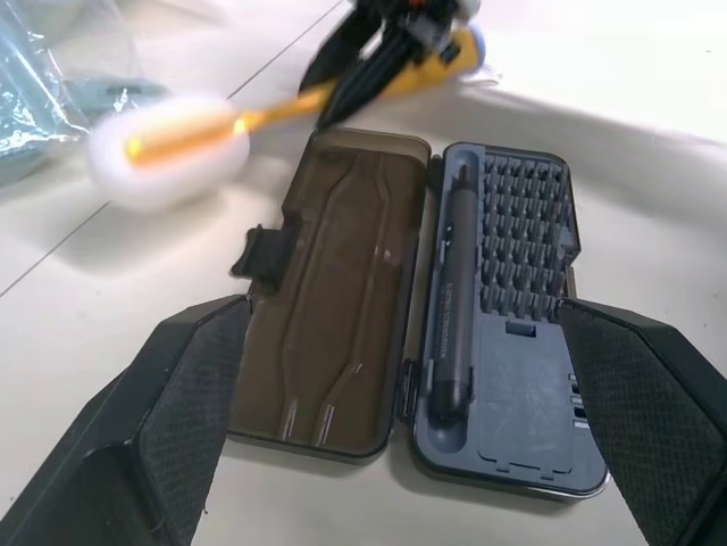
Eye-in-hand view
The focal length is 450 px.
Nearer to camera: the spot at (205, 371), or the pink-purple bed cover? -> Not in the image.
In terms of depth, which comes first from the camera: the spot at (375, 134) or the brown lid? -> brown lid
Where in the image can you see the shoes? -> No shoes in view.
